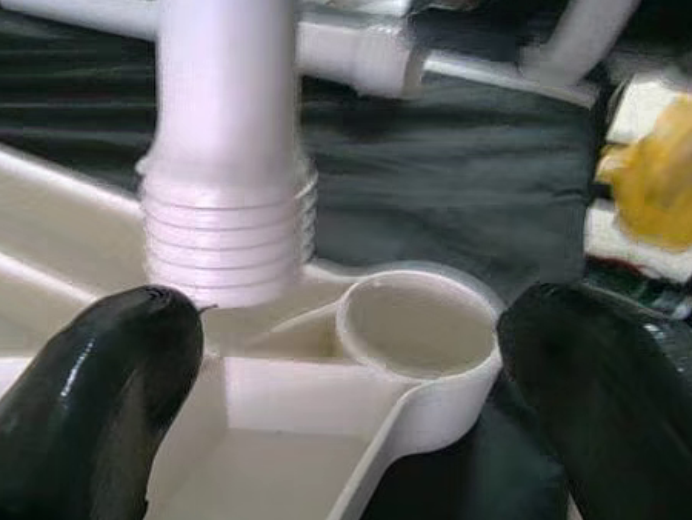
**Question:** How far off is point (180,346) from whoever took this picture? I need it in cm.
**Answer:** About 9.1cm

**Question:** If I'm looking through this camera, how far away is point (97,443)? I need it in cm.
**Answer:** About 6.1cm

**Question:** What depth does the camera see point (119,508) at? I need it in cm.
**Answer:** About 6.8cm

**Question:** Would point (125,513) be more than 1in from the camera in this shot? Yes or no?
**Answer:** Yes

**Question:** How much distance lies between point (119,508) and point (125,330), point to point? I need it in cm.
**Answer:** About 2.1cm

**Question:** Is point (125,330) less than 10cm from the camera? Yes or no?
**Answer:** Yes

